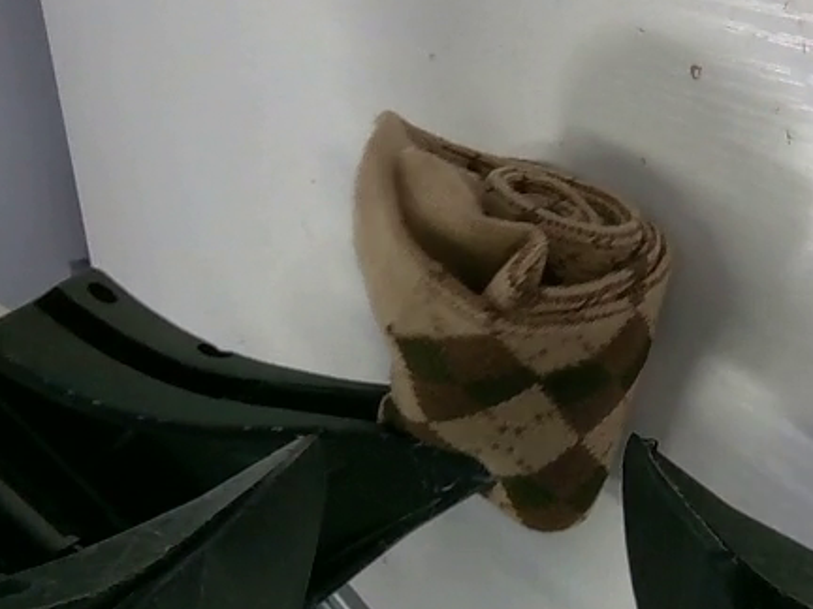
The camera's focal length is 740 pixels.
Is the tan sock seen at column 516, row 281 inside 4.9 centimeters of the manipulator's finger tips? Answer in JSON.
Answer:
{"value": true}
